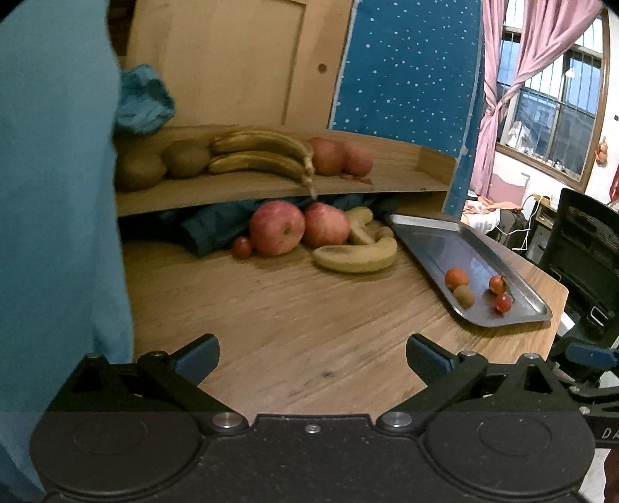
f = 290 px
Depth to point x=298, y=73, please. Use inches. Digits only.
15.6

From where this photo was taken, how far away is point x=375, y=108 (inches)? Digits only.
20.9

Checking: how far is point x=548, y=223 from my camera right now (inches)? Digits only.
64.4

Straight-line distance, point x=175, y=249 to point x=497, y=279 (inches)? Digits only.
16.9

